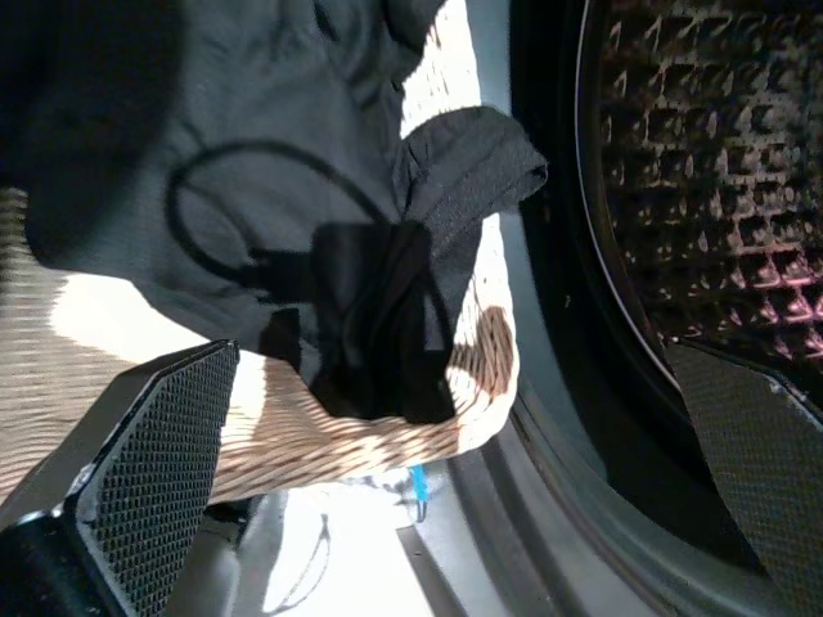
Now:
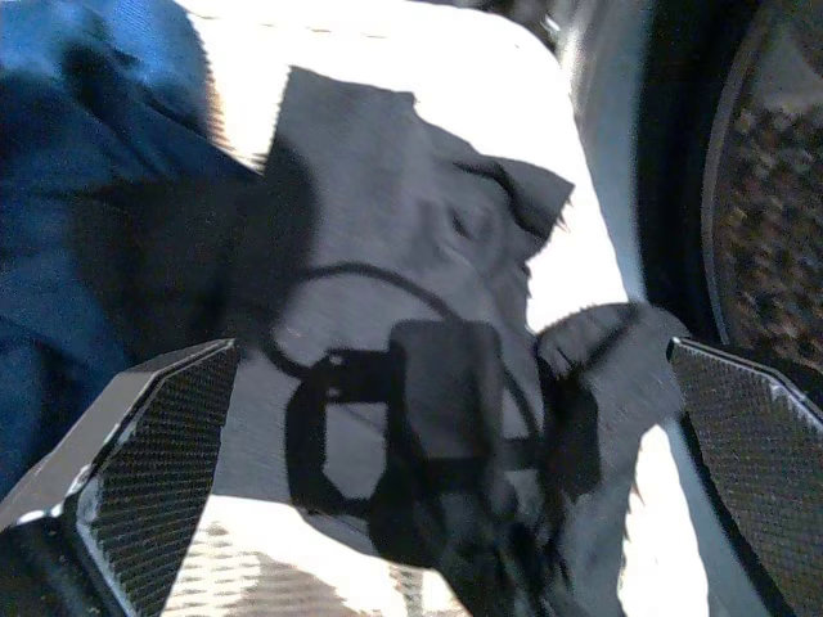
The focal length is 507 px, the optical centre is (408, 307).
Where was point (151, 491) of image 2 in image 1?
on the gripper
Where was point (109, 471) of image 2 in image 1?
on the gripper
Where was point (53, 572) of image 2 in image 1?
on the gripper
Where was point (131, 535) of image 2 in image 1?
on the gripper
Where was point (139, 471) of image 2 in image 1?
on the gripper
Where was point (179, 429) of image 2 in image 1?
on the gripper
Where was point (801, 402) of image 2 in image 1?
on the gripper
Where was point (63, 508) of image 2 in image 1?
on the gripper
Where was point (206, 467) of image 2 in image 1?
on the gripper
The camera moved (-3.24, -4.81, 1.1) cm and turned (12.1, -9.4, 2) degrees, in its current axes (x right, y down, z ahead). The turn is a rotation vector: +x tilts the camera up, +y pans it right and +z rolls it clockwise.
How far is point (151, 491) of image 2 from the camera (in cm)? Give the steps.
Same point in image 1: it moves with the camera, so can't triangulate
Depth ≈ 7.5 cm
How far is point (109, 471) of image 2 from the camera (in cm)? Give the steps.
Same point in image 1: it moves with the camera, so can't triangulate
Depth ≈ 6.5 cm
